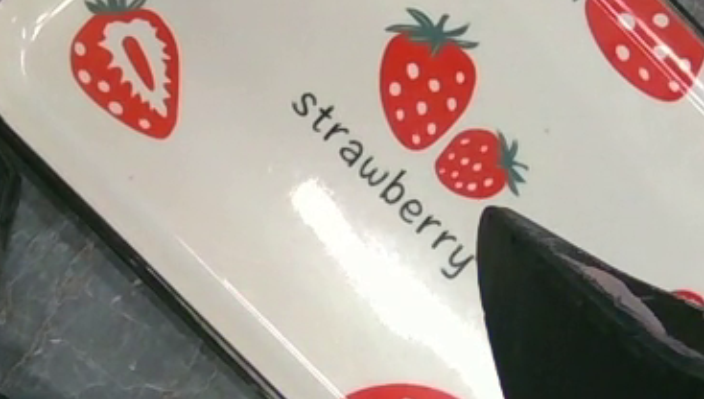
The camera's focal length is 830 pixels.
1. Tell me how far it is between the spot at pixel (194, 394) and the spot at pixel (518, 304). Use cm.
25.0 cm or so.
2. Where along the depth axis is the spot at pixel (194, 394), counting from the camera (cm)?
Somewhere near 35.4 cm.
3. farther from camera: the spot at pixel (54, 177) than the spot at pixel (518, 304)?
Yes.
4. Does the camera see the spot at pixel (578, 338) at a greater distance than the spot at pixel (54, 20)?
No.
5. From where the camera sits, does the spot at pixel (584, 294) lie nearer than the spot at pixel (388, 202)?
Yes.
